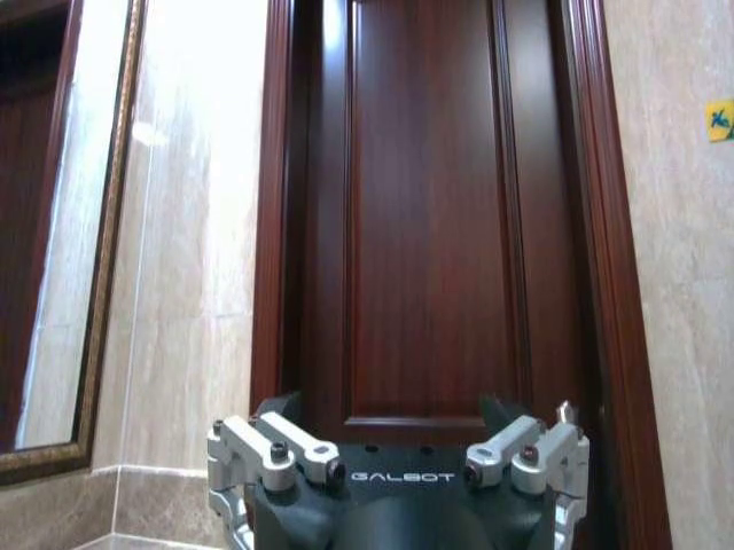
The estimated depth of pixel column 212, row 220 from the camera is 100.7 cm.
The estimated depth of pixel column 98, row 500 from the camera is 85.6 cm.
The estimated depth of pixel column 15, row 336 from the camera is 118.7 cm.
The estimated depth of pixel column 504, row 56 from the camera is 99.2 cm.
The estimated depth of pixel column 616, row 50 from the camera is 81.9 cm.
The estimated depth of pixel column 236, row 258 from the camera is 97.3 cm.
